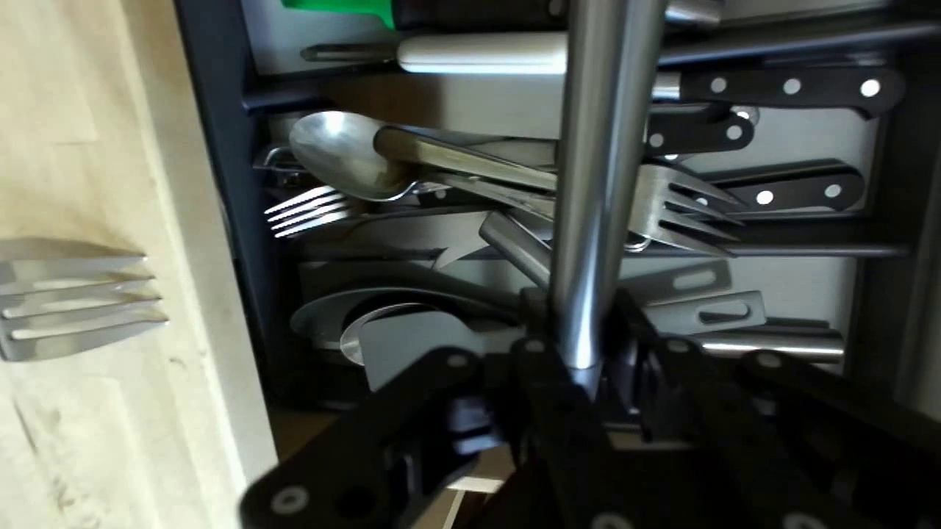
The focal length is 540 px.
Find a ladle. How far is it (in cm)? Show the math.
Pixel: (603, 184)
Opposite edges: (557, 191), (632, 198)
Size in the image = √((632 - 557)² + (198 - 191)²) = 75 px
Physical size ≈ 1.8 cm
Depth = focal length · physical size / size in the image = 540 · 1.8 / 75 = 13.0 cm
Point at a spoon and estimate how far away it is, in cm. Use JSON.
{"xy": [342, 153], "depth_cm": 33.7}
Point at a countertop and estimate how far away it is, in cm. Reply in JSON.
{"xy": [81, 177], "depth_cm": 20.9}
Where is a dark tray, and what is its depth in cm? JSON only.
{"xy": [225, 111], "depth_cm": 35.1}
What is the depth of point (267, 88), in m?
0.36
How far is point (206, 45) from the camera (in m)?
0.33
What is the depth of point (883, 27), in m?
0.26
